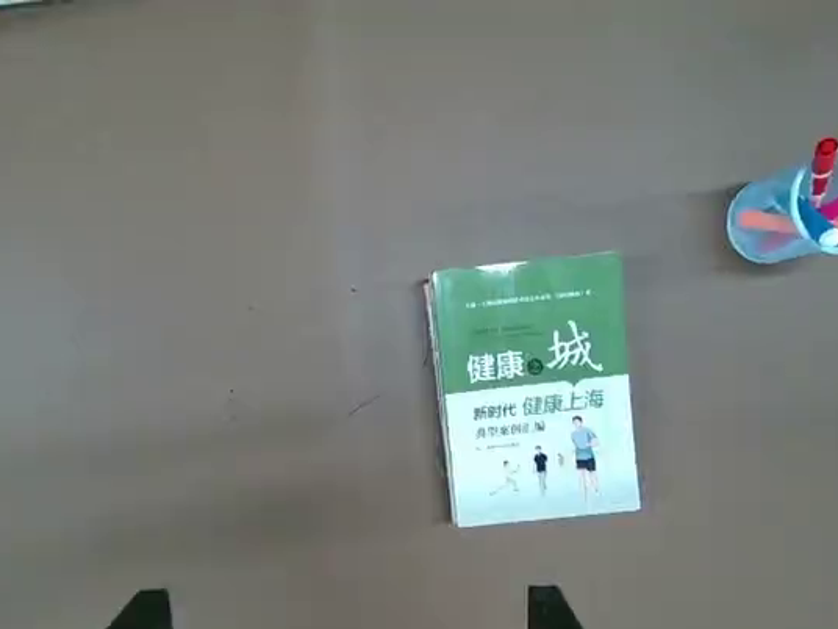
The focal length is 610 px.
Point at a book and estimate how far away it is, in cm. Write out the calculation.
Pixel: (527, 335)
Opposite edges: (521, 264), (547, 519)
Span in the image = sqrt((547 - 521)**2 + (519 - 264)**2) = 256 px
True span ~ 23.8 cm
Distance from the camera = focal length * true span / span in the image = 610 * 23.8 / 256 = 56.7 cm
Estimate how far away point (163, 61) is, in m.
0.579
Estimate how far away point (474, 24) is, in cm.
57.9
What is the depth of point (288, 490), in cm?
60.5
